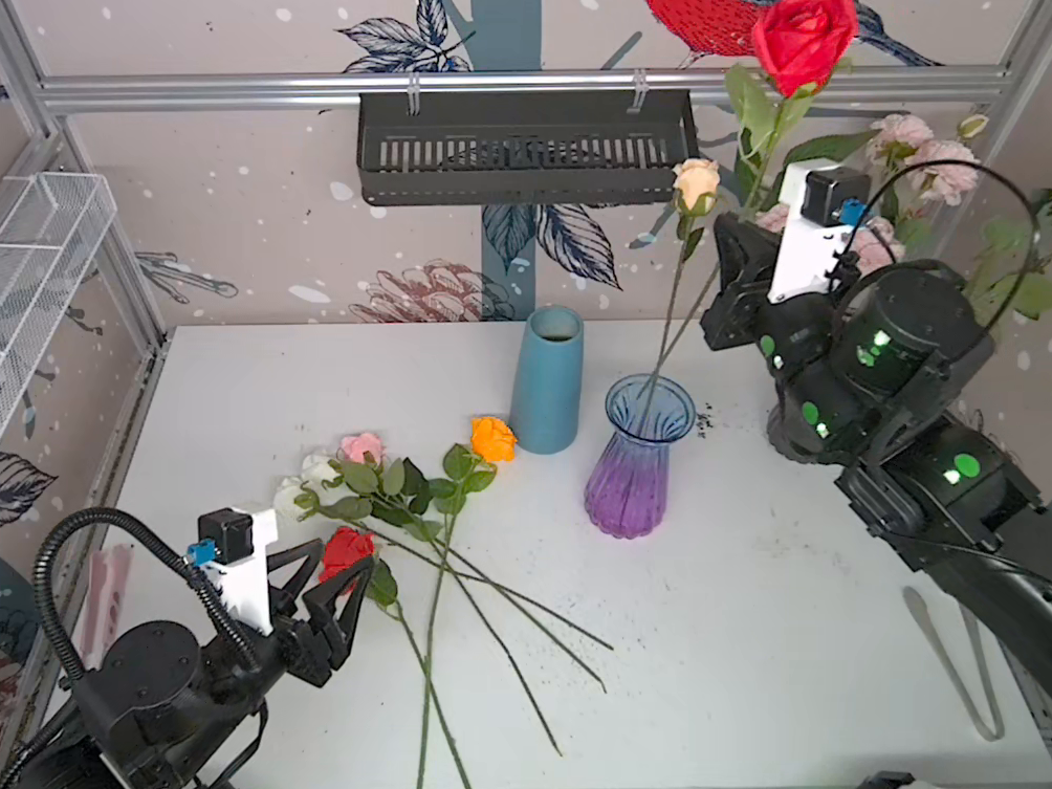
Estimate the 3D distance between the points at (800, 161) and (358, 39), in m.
0.646
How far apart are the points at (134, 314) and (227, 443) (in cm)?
31.0
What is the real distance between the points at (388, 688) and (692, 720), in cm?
34.5
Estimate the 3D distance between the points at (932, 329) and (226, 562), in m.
0.465
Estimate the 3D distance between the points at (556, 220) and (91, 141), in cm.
66.5
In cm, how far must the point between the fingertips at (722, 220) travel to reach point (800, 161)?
11.0
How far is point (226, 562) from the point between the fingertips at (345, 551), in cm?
13.3
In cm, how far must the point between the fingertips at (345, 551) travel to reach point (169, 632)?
18.8
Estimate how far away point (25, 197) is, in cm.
90.2
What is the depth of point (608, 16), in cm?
93.3
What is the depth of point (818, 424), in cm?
50.3
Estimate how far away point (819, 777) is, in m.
0.805
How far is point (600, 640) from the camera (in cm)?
90.5
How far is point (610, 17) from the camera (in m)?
0.933
